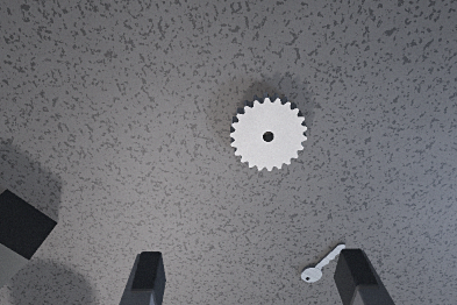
- If the gripper moves 2 in in the direction it points, is it still short of the gear at (263, 121), or not?
1) Yes 2) No
- 1
- How much left-right adjustment before the fingers are lined up with the gear at (263, 121)?
- Right 0.6 in
- What's the horizontal offset of the key at (315, 269) from the tool tip in this view?
1) left 2.8 in 2) right 2.8 in
- 2
- Advance the TCP 8 in along its approach direction: would it remain short of the key at (315, 269)?
1) No 2) Yes
- 1
- how far r the fingers from the block at (0, 239)
1) 3.5 in 2) 7.7 in 3) 5.2 in 4) 2.4 in
- 2
- In this image, is the spot at (168, 115) less than 3 in from the tips of the fingers?
1) Yes 2) No
- 2
